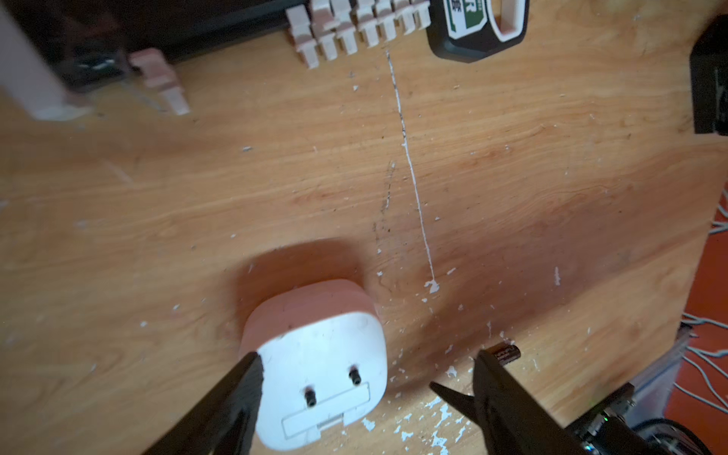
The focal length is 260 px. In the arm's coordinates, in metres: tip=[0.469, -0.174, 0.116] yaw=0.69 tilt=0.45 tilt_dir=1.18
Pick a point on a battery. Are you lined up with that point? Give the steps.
Battery: at (507, 351)
Going straight down, the gripper lands at: (316, 263)
Offset right in the picture ~ 0.202 m
Offset up in the picture ~ -0.132 m
Picture right, in the arm's axes = (cos(yaw), sin(yaw)) = (cos(0.69), sin(0.69)) = (0.771, 0.637)
Picture up, in the arm's axes = (-sin(yaw), cos(yaw)) = (-0.637, 0.771)
Move = offset right * picture right + offset up * picture up = 0.202 * (0.771, 0.637) + (-0.132) * (-0.637, 0.771) = (0.240, 0.027) m
Target = tip + move = (0.469, -0.174) + (0.240, 0.027) = (0.709, -0.147) m
Length of the move = sqrt(0.240**2 + 0.027**2) = 0.242 m
Lined up (within 0.02 m)? 0.242 >= 0.02, so no
